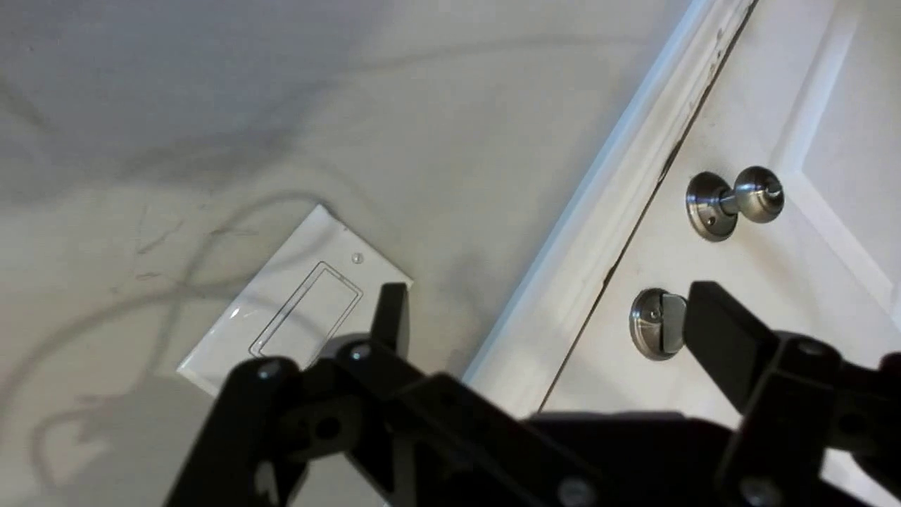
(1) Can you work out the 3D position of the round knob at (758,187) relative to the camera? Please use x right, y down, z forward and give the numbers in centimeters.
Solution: (27.9, -6.2, 47.4)
